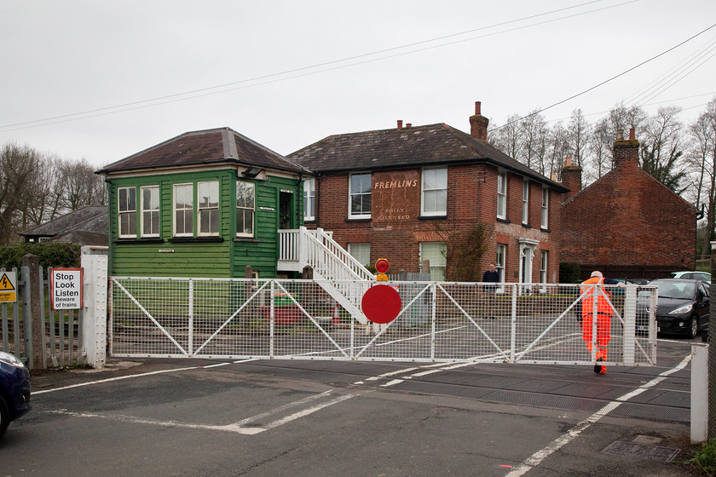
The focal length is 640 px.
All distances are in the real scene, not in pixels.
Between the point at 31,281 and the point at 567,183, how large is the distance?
36.3 m

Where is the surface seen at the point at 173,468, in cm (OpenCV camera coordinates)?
(-161, 202, 558)

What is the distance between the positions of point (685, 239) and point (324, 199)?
70.4 feet

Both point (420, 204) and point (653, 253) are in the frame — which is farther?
point (653, 253)

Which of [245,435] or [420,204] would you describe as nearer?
[245,435]

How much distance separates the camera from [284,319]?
445 inches

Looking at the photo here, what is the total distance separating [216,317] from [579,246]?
3120 centimetres

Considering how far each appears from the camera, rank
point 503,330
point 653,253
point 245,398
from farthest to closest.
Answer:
point 653,253
point 503,330
point 245,398

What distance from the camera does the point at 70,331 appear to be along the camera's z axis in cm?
1056

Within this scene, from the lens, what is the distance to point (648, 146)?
51.1 metres

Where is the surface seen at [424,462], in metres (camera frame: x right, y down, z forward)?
(0.61, 2.05, 5.84)

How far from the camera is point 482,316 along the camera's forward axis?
10766 mm

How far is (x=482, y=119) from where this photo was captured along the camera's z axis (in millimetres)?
30578

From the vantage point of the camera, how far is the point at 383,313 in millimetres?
10727

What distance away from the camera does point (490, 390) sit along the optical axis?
9.32 meters

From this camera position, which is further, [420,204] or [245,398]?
[420,204]

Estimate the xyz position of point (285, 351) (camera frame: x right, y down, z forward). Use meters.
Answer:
(-1.30, 2.03, 11.50)

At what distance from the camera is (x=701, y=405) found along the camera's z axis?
6352 mm

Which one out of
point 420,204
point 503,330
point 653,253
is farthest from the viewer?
point 653,253

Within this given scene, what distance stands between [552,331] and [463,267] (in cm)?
1244

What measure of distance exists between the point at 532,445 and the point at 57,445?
15.5ft

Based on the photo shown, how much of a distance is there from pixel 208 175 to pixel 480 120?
16.0 meters

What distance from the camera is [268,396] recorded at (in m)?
8.77
